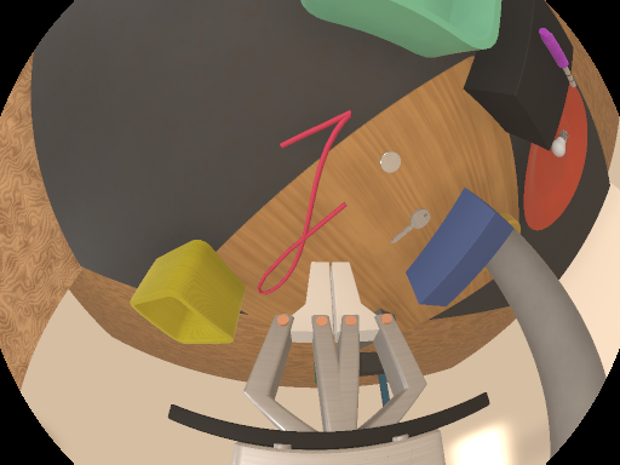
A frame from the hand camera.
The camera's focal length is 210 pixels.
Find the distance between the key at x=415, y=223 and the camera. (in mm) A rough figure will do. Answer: 191 millimetres
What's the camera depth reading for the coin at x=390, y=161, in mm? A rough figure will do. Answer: 156 millimetres
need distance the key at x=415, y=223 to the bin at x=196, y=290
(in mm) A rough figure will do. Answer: 225 millimetres
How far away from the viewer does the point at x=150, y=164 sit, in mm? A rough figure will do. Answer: 154 millimetres
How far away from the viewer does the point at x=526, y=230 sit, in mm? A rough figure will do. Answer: 205 millimetres
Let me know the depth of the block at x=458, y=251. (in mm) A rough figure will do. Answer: 163 millimetres
